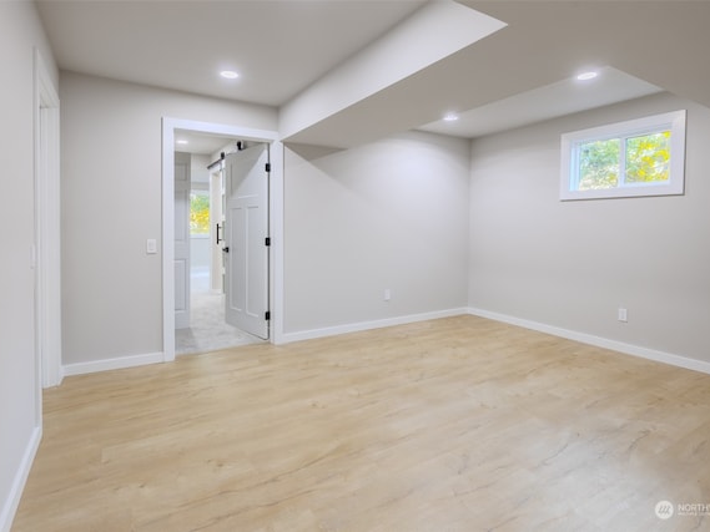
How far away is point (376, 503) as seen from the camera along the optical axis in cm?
187

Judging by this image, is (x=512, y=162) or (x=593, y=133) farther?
(x=512, y=162)

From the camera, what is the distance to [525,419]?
2.72 m

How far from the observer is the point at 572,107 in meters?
4.43

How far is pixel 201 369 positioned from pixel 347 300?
1900 mm

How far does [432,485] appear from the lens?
2006 millimetres

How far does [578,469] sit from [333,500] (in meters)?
1.30

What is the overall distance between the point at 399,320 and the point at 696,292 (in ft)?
9.98

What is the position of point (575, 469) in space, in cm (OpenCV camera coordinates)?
(116, 107, 216)

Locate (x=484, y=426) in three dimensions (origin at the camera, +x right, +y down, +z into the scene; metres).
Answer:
(0.83, 1.03, 2.62)

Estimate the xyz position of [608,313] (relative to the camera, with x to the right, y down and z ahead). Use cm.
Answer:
(271, 51, 440)

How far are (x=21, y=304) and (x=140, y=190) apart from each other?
6.31 ft

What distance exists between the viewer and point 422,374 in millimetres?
3540

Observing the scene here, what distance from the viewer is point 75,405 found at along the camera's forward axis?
285 cm

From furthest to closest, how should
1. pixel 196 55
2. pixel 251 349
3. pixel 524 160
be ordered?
pixel 524 160 → pixel 251 349 → pixel 196 55

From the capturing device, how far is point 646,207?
13.4ft

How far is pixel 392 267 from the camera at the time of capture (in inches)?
209

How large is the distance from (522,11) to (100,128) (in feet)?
11.0

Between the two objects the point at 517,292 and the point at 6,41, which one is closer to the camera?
the point at 6,41

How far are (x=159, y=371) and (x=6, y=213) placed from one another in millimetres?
2194

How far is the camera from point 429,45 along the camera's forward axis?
7.75 ft

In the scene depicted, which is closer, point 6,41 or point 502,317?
point 6,41

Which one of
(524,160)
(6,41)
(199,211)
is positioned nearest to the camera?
(6,41)
